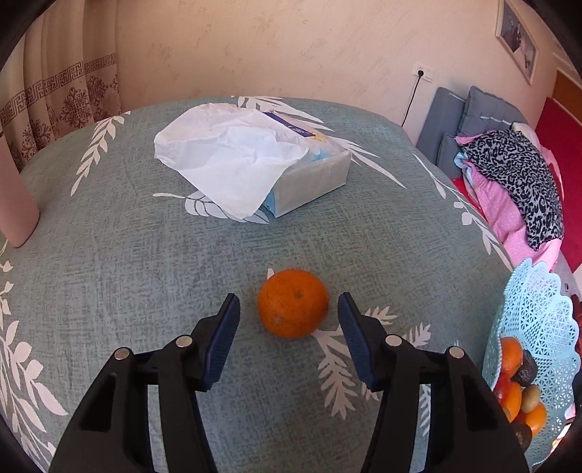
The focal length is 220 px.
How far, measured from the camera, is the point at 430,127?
109.3 centimetres

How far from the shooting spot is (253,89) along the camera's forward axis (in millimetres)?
817

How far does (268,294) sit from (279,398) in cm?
6.1

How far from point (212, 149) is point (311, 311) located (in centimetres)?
13.3

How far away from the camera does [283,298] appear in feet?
0.37

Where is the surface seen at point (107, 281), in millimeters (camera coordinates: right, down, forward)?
(-131, 30, 122)

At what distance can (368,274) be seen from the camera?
0.16 meters

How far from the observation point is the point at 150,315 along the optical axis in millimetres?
117

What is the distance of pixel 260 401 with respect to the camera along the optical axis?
99 mm

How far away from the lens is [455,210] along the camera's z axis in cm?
23.3

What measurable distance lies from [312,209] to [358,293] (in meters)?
0.08

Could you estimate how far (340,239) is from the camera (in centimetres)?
17.6

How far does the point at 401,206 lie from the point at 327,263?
12.0 cm

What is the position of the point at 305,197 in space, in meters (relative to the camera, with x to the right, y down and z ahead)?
(0.014, -0.035, 0.186)

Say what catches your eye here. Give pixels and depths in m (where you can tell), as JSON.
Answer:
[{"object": "tissue box", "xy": [312, 182], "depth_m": 0.177}, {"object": "light blue lattice basket", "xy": [538, 327]}, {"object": "grey-green leaf-print tablecloth", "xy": [127, 254], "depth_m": 0.138}, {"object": "pink cup", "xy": [16, 203]}, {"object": "loose orange", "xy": [293, 302], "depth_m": 0.110}]

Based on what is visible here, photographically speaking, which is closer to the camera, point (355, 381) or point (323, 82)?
point (355, 381)

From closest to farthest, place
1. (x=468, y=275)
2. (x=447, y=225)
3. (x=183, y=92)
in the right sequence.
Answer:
(x=468, y=275) < (x=447, y=225) < (x=183, y=92)

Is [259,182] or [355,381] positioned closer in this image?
[355,381]
